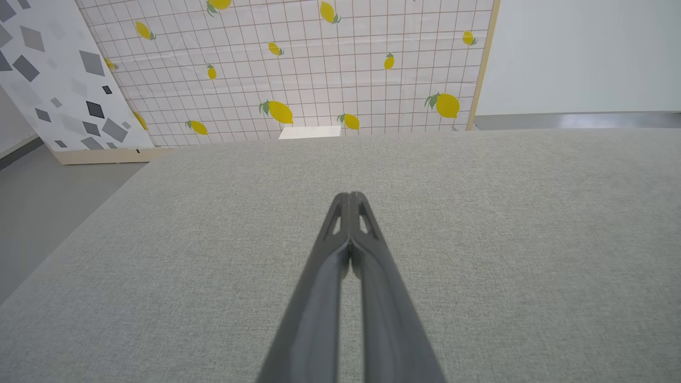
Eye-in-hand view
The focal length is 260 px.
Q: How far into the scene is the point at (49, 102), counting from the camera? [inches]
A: ~40.0 inches.
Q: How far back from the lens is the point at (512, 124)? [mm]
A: ~1096 millimeters.
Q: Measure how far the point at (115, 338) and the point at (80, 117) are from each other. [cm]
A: ~131.2 centimeters.
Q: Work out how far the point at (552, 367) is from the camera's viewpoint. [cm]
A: ~16.7 centimeters.
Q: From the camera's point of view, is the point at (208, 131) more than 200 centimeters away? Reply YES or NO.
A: NO.
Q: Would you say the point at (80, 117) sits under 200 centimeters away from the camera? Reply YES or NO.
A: YES.
